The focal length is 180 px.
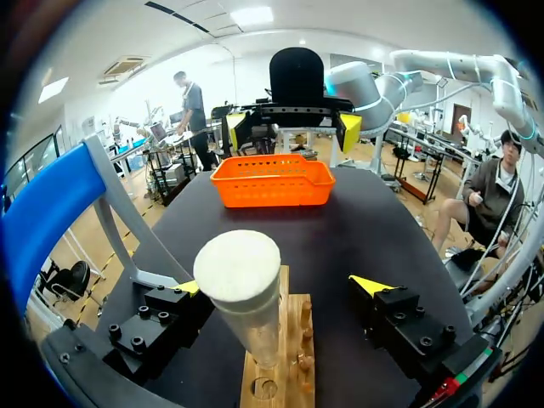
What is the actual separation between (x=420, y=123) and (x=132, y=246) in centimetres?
555.1

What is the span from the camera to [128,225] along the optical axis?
16.0cm

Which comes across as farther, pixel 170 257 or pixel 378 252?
pixel 378 252

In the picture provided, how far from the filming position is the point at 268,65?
3.548 metres

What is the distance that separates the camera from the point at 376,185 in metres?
0.529

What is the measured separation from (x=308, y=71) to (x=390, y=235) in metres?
0.353

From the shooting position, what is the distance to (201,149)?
2.187 meters

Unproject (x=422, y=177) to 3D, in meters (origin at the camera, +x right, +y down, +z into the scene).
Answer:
(2.480, -0.623, 2.399)

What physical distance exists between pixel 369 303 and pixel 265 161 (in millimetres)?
493

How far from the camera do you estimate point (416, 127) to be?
282.8 cm

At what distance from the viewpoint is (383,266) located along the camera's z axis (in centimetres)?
28.2

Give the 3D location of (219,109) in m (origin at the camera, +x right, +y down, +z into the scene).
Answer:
(-0.748, -1.280, 1.875)

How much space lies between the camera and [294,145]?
2.904 m

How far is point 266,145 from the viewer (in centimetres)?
145.3

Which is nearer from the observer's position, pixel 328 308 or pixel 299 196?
pixel 328 308

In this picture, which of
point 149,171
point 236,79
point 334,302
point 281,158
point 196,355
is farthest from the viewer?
point 236,79

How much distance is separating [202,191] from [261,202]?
227 millimetres
